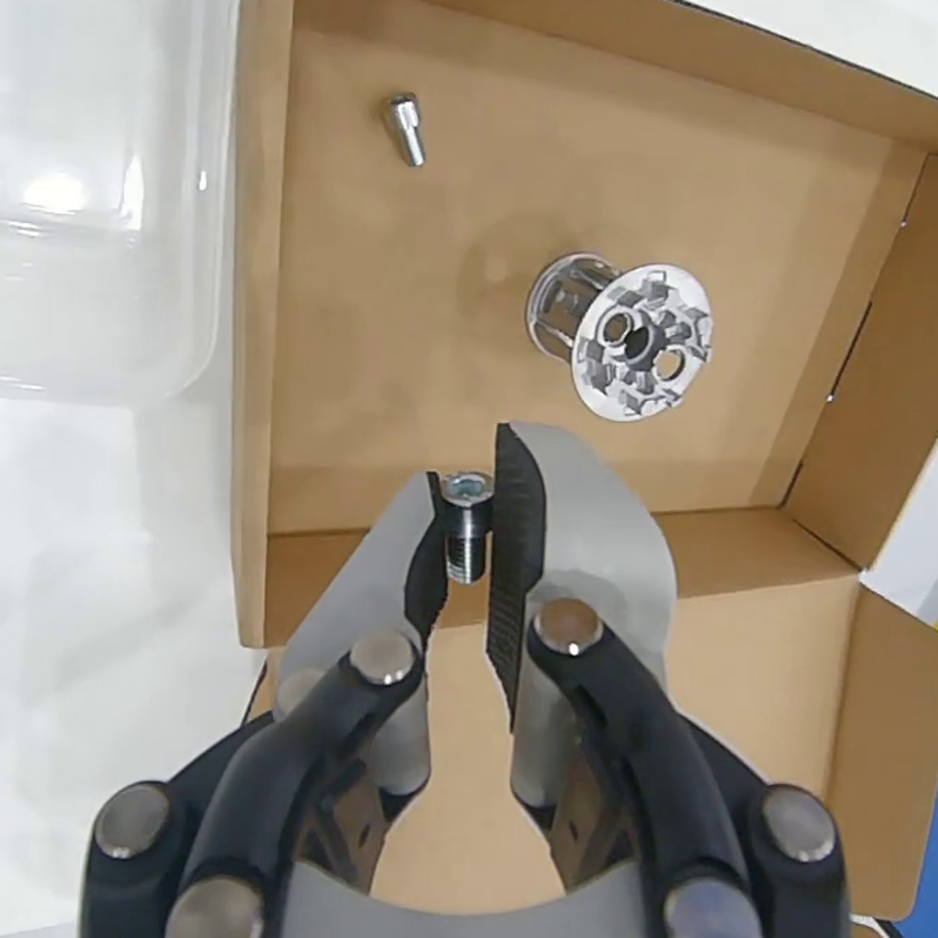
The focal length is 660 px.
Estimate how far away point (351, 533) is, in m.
0.295
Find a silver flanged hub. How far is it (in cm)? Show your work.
Location: (634, 336)
Edges: (528, 327), (710, 351)
Span in pixels = sqrt((710 - 528)**2 + (351 - 327)**2) = 184 px
Real span ~ 7.2 cm
Distance from the camera = focal length * real span / span in pixels = 660 * 7.2 / 184 = 25.8 cm
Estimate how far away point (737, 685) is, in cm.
32.8
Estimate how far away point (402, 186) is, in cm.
23.5
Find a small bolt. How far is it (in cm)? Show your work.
Location: (401, 109)
Edges: (401, 94), (410, 166)
Span in pixels = sqrt((410 - 401)**2 + (166 - 94)**2) = 73 px
Real span ~ 2.3 cm
Distance from the camera = focal length * real span / span in pixels = 660 * 2.3 / 73 = 20.8 cm
